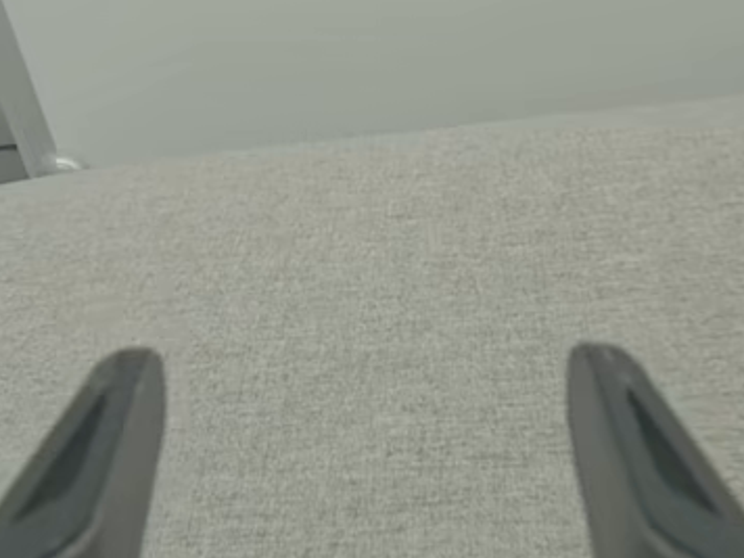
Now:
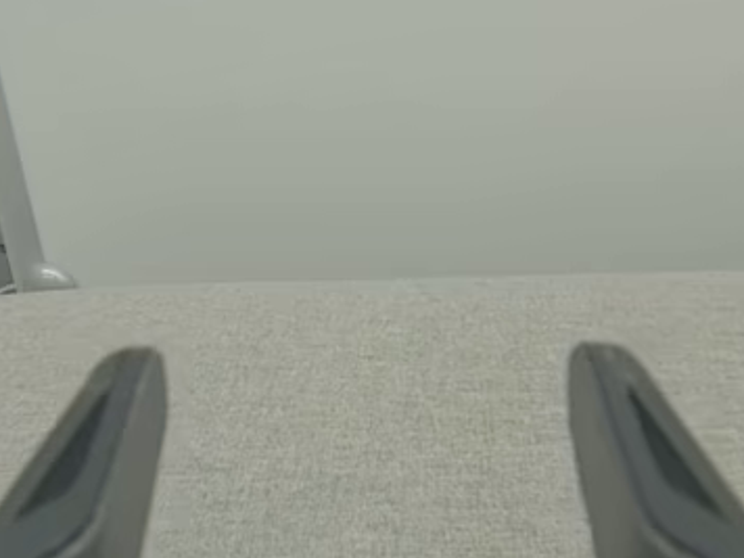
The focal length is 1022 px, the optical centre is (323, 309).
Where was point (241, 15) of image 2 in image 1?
out of view
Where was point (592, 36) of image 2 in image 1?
out of view
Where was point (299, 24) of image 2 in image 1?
out of view
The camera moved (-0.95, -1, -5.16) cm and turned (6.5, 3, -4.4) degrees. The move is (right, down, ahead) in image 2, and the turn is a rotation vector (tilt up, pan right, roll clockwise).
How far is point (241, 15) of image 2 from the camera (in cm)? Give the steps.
In image 1: out of view, so can't triangulate
Depth by eye ≈ 65.7 cm
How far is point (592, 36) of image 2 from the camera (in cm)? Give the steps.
In image 1: out of view, so can't triangulate
Depth by eye ≈ 62.5 cm
